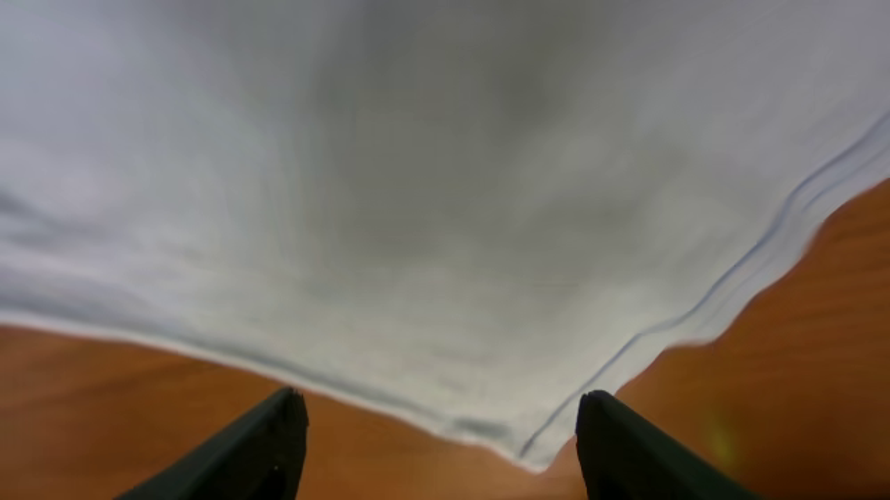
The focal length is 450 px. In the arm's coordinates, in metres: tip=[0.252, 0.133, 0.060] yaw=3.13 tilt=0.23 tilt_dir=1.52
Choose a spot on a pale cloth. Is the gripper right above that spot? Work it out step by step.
Pale cloth: at (412, 203)
Where the gripper would land: (444, 225)
Offset right in the image: about -0.010 m
Offset up in the image: about 0.008 m
Image right, in the arm's axes = (cos(yaw), sin(yaw)) = (cos(3.13), sin(3.13)) = (-1.000, 0.012)
Image up, in the arm's axes = (-sin(yaw), cos(yaw)) = (-0.012, -1.000)
Move = offset right * image right + offset up * image up = -0.010 * (-1.000, 0.012) + 0.008 * (-0.012, -1.000) = (0.010, -0.008) m
New position = tip + move = (0.252, 0.133) + (0.010, -0.008) = (0.262, 0.125) m
Distance to move = sqrt(0.010^2 + (-0.008)^2) = 0.013 m
Lined up (within 0.02 m)? 0.013 < 0.02, so yes
